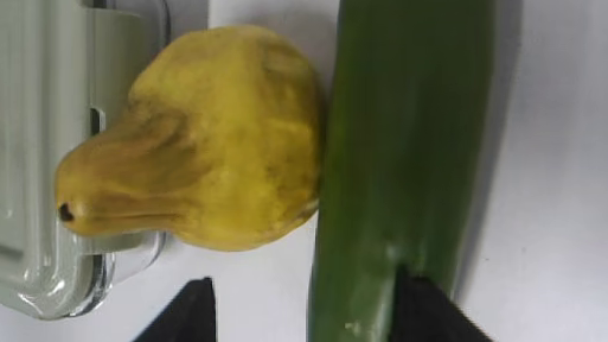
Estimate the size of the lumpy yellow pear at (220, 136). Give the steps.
Physical span ≈ 6.2 cm
Edge pixels: (107, 128), (321, 144)
Apparent span = sqrt((321 - 107)^2 + (144 - 128)^2) = 215 px
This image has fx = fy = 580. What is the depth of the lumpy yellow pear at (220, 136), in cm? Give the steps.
Distance = focal length * physical span / apparent span = 580 * 6.2 / 215 = 16.7 cm
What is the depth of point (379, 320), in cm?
16.0
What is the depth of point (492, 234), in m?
0.18
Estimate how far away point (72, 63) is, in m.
0.20
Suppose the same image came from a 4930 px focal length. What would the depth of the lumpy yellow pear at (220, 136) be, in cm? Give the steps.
Distance = focal length * physical span / apparent span = 4930 * 6.2 / 215 = 142.2 cm
